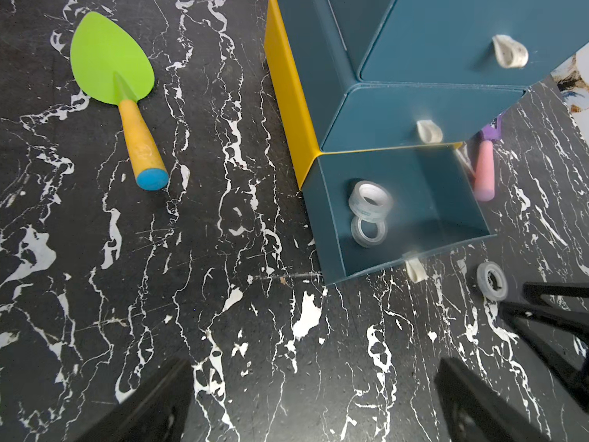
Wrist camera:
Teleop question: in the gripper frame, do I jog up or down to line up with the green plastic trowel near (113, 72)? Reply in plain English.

In the gripper frame, pointing straight at the green plastic trowel near (113, 72) requires the gripper to move up.

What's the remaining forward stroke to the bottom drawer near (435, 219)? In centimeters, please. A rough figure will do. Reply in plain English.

Moving straight along its axis, the tool tip reaches the level of the bottom drawer near (435, 219) after 25 cm.

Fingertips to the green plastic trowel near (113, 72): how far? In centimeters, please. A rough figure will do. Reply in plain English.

From the fingertips, the distance to the green plastic trowel near (113, 72) comes to 35 cm.

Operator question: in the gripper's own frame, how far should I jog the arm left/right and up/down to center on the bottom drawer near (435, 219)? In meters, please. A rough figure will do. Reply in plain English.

The in-plane displacement from the gripper axis to the bottom drawer near (435, 219) amounts to 0.16 m to the right and 0.06 m down.

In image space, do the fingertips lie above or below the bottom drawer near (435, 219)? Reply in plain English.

In the picture, the fingertips are below the bottom drawer near (435, 219).

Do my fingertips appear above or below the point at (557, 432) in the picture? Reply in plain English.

In the picture, the fingertips are above the point at (557, 432).

